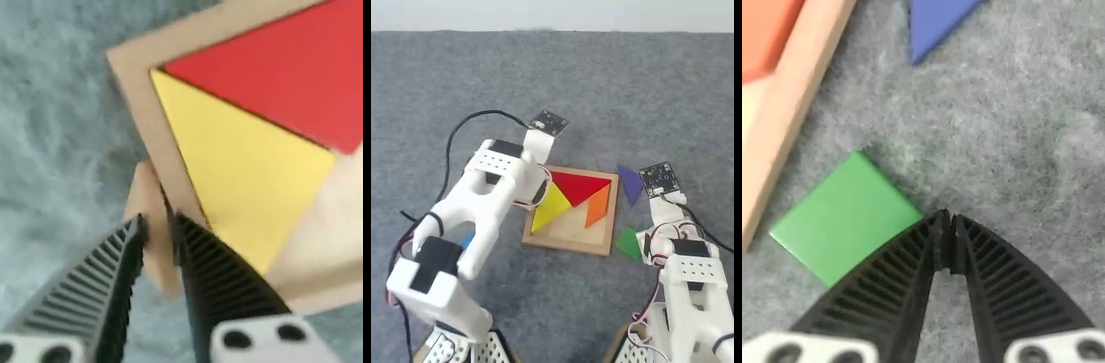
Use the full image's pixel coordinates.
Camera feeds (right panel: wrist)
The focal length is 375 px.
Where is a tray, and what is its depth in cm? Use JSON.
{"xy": [785, 124], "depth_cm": 11.1}
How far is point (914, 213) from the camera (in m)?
0.113
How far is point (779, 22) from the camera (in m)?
0.109
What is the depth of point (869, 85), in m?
0.121
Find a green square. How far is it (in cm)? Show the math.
Pixel: (843, 226)
Edges: (802, 263), (889, 183)
Apparent size = √((889 − 802)² + (263 − 183)²) = 118 px
Physical size ≈ 3.4 cm
Distance from the camera = focal length × physical size / apparent size = 375 × 3.4 / 118 = 10.8 cm
